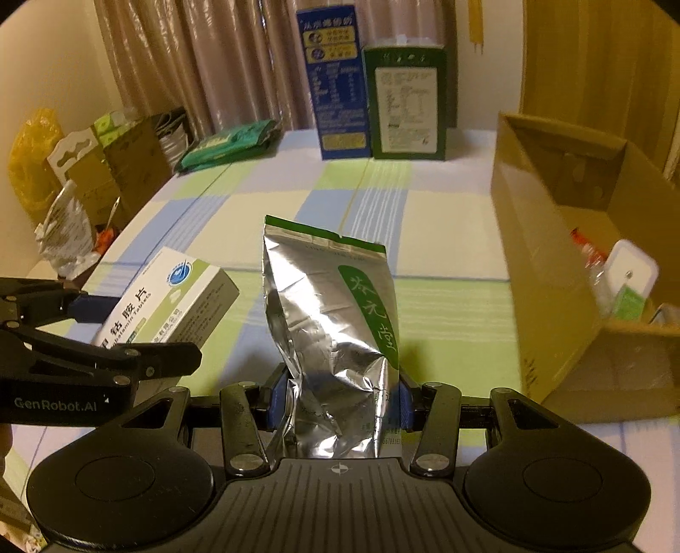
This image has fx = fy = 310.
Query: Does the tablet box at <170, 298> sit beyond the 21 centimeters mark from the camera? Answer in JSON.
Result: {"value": false}
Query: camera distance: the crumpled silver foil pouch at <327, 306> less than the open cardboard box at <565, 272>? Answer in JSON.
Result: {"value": true}
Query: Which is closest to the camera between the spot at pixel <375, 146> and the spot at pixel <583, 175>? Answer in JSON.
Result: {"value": "spot at pixel <583, 175>"}
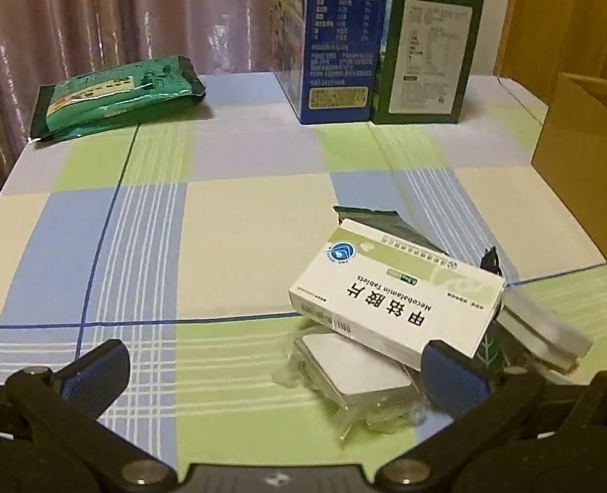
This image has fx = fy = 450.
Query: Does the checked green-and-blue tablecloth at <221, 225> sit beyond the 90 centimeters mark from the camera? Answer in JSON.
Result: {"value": false}
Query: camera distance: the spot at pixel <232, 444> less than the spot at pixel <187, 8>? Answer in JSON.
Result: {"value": true}
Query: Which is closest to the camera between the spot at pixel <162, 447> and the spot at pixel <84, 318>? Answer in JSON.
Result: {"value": "spot at pixel <162, 447>"}
